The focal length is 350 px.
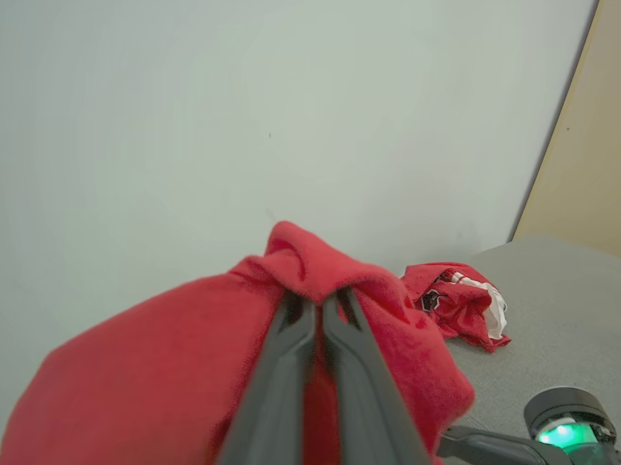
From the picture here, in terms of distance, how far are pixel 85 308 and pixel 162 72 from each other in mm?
397

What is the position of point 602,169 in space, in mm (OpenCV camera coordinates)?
(1030, -224, 1204)

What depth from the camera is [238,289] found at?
104 millimetres

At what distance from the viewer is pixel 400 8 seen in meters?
0.758

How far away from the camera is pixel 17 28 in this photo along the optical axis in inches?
15.84

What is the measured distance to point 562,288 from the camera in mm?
730

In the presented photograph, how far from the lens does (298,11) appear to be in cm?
61.8

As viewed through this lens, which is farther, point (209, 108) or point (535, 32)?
point (535, 32)

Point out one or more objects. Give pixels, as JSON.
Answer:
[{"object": "cloth", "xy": [175, 377]}]

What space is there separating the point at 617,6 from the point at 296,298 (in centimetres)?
160.8

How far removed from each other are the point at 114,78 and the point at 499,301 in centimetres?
65.9

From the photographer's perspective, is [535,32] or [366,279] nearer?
[366,279]

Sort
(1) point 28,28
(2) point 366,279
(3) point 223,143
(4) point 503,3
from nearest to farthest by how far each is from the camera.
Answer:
(2) point 366,279, (1) point 28,28, (3) point 223,143, (4) point 503,3

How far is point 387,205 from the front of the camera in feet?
3.192

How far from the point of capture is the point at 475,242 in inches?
56.29

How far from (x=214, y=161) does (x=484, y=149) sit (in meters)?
0.966

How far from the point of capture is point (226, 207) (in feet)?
2.176

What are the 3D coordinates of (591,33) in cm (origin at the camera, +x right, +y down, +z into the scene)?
(96.2, -68.6, 117.3)
